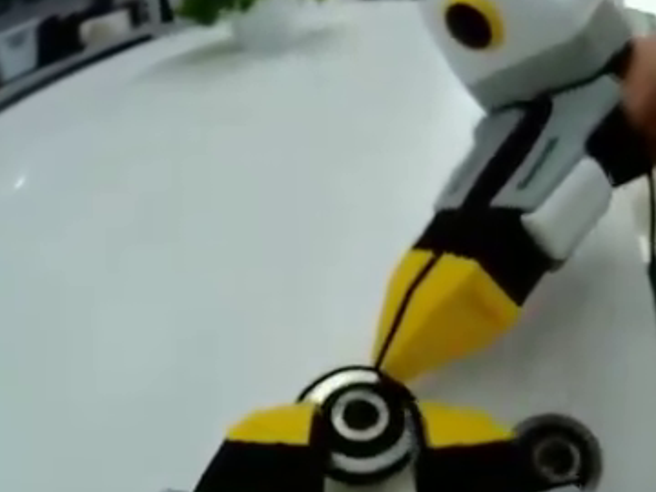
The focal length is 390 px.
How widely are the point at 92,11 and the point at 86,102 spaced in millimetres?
2250

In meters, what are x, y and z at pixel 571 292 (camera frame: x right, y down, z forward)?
(0.133, 0.028, 0.182)

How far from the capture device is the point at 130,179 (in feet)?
1.024

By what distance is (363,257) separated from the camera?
0.217m

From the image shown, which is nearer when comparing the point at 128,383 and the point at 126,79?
the point at 128,383

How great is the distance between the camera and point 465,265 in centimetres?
11.3

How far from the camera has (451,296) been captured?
11.1cm

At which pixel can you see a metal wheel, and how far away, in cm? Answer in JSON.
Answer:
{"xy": [365, 425], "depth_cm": 12.3}

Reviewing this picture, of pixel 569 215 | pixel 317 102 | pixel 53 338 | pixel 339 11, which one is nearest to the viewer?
pixel 569 215

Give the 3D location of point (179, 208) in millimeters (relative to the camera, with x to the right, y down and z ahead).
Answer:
(-109, -26, 269)

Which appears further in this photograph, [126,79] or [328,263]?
[126,79]

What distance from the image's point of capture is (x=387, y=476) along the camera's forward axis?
0.115m

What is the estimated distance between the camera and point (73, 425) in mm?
142

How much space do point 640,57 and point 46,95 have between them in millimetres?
1024

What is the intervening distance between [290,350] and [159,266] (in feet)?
0.344

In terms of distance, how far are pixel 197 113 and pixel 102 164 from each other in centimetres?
13.0

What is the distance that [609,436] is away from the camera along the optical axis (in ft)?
0.390

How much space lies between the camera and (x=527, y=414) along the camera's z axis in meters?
0.136
